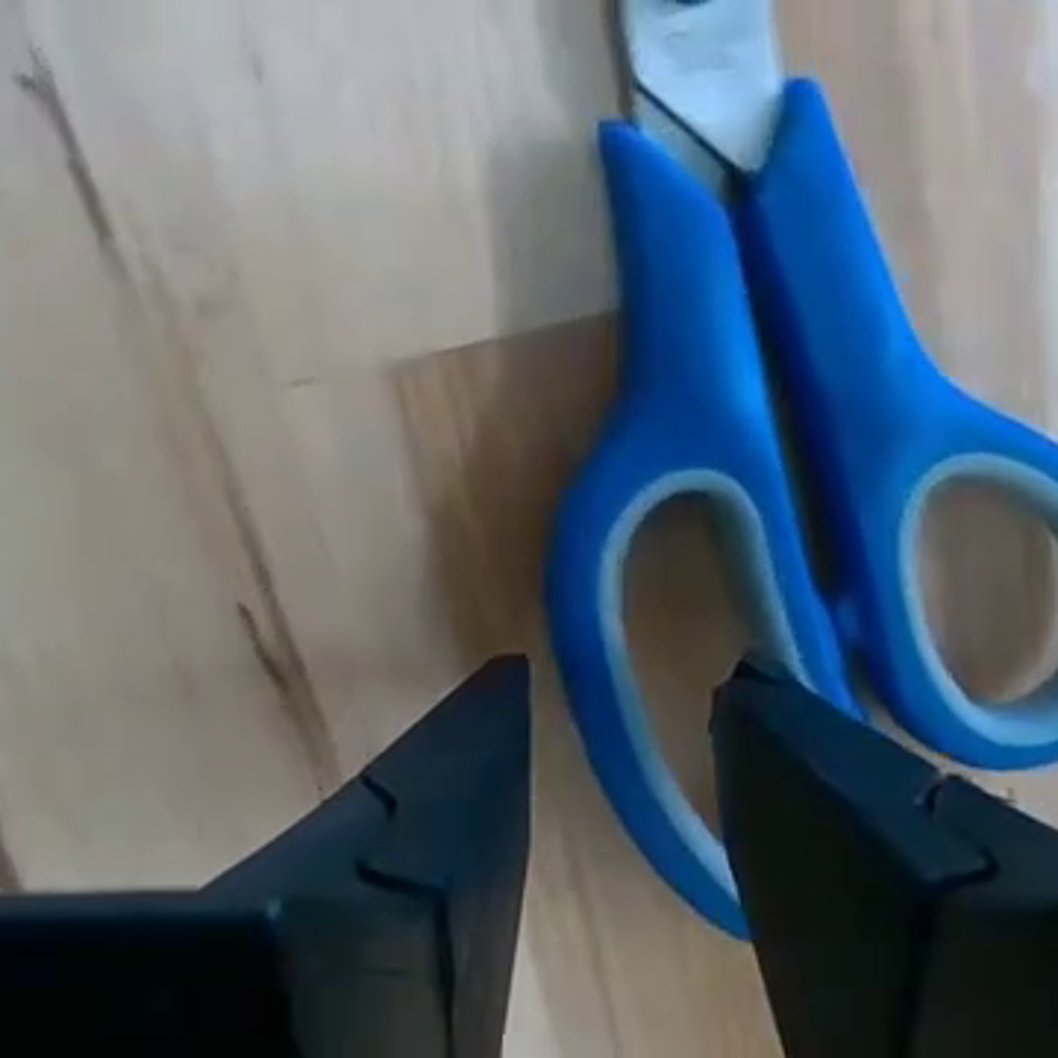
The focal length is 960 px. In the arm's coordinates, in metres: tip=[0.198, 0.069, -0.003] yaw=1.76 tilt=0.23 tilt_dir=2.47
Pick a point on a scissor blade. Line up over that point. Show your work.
Scissor blade: pixel (697, 86)
Where the gripper would land: (637, 695)
Offset right in the image ~ 0.007 m
Offset up in the image ~ 0.066 m
Image right, in the arm's axes = (cos(yaw), sin(yaw)) = (cos(1.76), sin(1.76)) = (-0.188, 0.982)
Image up, in the arm's axes = (-sin(yaw), cos(yaw)) = (-0.982, -0.188)
Move = offset right * image right + offset up * image up = 0.007 * (-0.188, 0.982) + 0.066 * (-0.982, -0.188) = (-0.066, -0.006) m
Goal = tip + move = (0.198, 0.069) + (-0.066, -0.006) = (0.132, 0.063) m
Length of the move = sqrt((-0.066)**2 + (-0.006)**2) = 0.066 m
Lined up before the move (within 0.02 m)? 0.066 >= 0.02, so no
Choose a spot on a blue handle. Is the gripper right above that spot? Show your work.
Blue handle: pixel (900, 436)
Where the gripper would land: (637, 695)
Offset right in the image ~ 0.029 m
Offset up in the image ~ 0.029 m
Image right, in the arm's axes = (cos(yaw), sin(yaw)) = (cos(1.76), sin(1.76)) = (-0.188, 0.982)
Image up, in the arm's axes = (-sin(yaw), cos(yaw)) = (-0.982, -0.188)
Move = offset right * image right + offset up * image up = 0.029 * (-0.188, 0.982) + 0.029 * (-0.982, -0.188) = (-0.034, 0.023) m
Goal = tip + move = (0.198, 0.069) + (-0.034, 0.023) = (0.164, 0.092) m
Length of the move = sqrt((-0.034)**2 + 0.023**2) = 0.041 m
Lined up (within 0.02 m)? 0.041 >= 0.02, so no
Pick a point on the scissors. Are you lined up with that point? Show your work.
Scissors: pixel (750, 263)
Where the gripper would land: (637, 695)
Offset right in the image ~ 0.013 m
Offset up in the image ~ 0.048 m
Image right, in the arm's axes = (cos(yaw), sin(yaw)) = (cos(1.76), sin(1.76)) = (-0.188, 0.982)
Image up, in the arm's axes = (-sin(yaw), cos(yaw)) = (-0.982, -0.188)
Move = offset right * image right + offset up * image up = 0.013 * (-0.188, 0.982) + 0.048 * (-0.982, -0.188) = (-0.050, 0.004) m
Goal = tip + move = (0.198, 0.069) + (-0.050, 0.004) = (0.148, 0.073) m
Length of the move = sqrt((-0.050)**2 + 0.004**2) = 0.050 m
Lined up (within 0.02 m)? 0.050 >= 0.02, so no
